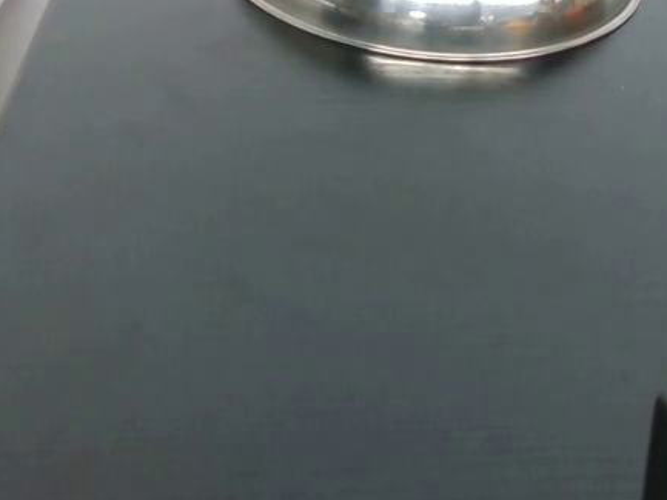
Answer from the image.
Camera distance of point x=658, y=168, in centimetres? It's roughly 33.7 centimetres from the lens.
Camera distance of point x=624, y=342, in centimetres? It's roughly 27.1 centimetres from the lens.
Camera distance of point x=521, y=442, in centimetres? It's roughly 24.2 centimetres from the lens.
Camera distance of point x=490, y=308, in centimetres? It's roughly 27.9 centimetres from the lens.
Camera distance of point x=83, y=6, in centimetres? It's roughly 40.9 centimetres from the lens.
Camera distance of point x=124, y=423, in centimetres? It's roughly 24.2 centimetres from the lens.
